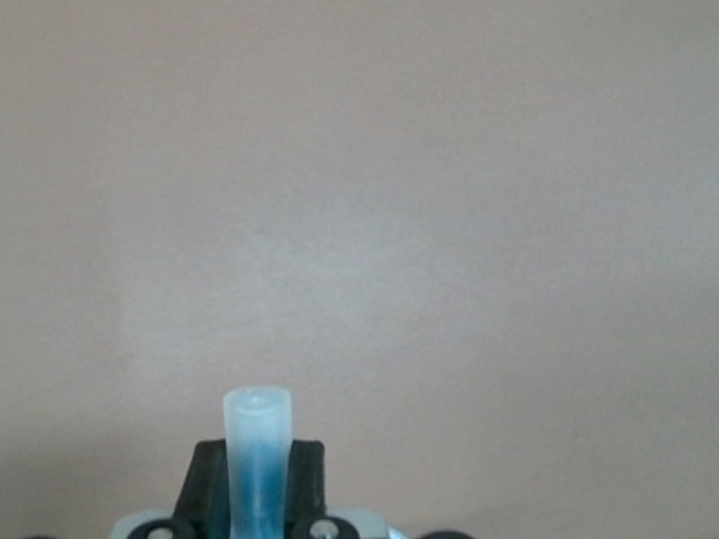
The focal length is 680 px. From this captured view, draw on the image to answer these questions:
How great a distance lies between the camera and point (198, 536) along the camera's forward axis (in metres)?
0.12

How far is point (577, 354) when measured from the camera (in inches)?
18.13

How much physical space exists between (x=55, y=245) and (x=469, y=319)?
25.8 centimetres

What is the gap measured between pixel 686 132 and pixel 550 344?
0.630 ft

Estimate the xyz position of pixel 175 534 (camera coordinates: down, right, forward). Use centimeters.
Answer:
(4.6, -3.2, 11.8)

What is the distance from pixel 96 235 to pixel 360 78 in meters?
0.20

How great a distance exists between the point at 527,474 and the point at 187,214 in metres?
0.27

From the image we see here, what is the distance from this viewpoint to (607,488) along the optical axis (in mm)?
453

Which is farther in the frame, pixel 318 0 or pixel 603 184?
pixel 603 184

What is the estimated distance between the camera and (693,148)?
0.51 m

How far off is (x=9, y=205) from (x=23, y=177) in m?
0.02

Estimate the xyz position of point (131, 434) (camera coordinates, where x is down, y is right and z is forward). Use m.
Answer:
(0.093, -0.129, 0.382)

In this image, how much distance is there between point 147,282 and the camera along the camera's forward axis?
1.295 feet

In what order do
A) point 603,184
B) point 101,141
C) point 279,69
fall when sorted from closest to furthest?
1. point 101,141
2. point 279,69
3. point 603,184

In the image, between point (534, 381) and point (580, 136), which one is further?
point (580, 136)

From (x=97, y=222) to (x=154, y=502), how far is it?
0.16 meters

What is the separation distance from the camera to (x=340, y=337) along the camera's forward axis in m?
0.42

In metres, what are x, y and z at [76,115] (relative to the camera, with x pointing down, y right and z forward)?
(-0.093, -0.171, 0.396)

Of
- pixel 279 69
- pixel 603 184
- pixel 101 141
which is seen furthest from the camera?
pixel 603 184

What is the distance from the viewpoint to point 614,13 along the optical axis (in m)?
0.50

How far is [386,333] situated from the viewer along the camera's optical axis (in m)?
0.43

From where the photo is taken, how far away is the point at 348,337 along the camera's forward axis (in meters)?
0.42

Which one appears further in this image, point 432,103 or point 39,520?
point 432,103
